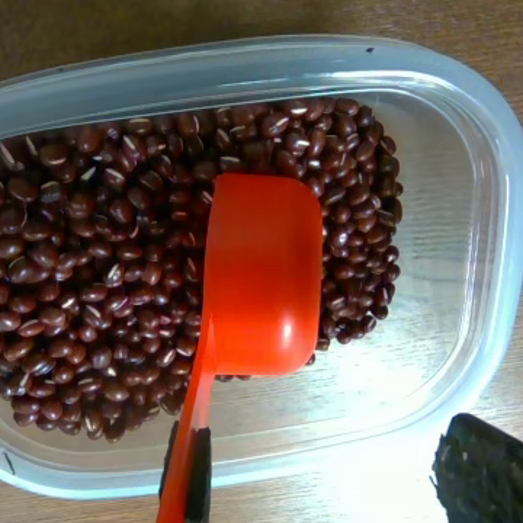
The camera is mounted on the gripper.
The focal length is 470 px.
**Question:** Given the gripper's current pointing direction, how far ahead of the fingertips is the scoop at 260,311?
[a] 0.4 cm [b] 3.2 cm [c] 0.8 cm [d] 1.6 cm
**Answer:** [b] 3.2 cm

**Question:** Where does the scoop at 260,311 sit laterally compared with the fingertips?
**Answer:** Right 1.0 cm

